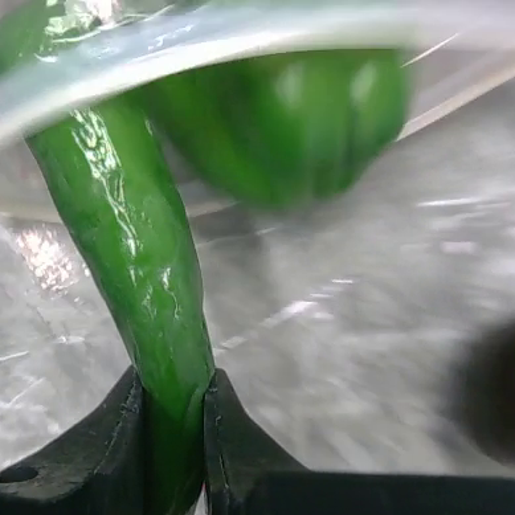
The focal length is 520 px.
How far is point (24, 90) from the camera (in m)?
0.10
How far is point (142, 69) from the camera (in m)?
0.10
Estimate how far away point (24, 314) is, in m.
0.21
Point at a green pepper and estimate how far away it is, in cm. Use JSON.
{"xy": [281, 131], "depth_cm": 13.1}
